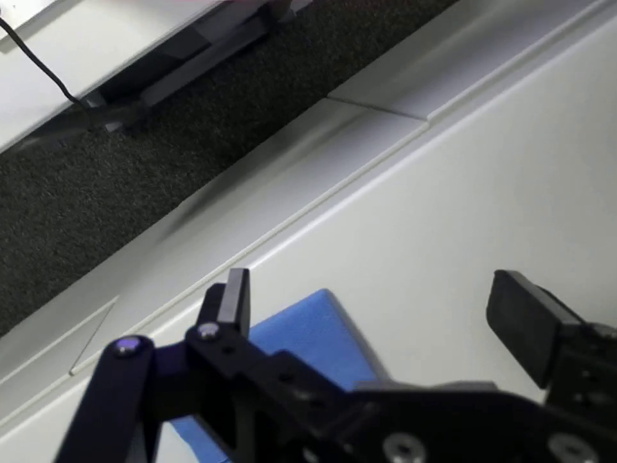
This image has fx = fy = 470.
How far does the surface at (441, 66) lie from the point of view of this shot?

0.543 metres.

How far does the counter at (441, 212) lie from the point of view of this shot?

0.380 metres.

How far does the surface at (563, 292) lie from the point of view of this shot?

0.409 metres.

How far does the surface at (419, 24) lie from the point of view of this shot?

1.199 metres.

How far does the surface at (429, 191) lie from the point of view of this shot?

0.374 metres.

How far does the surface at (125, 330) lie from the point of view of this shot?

0.450 metres.

